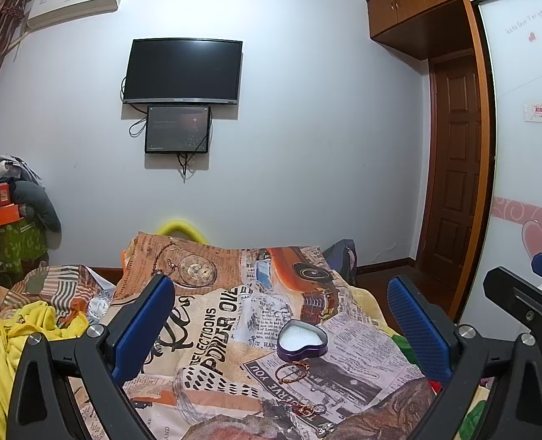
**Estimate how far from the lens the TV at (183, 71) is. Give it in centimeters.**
129 centimetres

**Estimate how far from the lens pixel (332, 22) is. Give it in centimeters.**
150 centimetres

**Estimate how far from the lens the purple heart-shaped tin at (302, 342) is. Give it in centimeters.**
47 centimetres

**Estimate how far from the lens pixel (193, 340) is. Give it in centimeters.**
45 centimetres

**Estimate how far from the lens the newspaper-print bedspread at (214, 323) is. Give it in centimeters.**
52 centimetres

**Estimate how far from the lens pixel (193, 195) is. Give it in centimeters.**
156 centimetres

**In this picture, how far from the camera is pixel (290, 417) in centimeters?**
29 centimetres

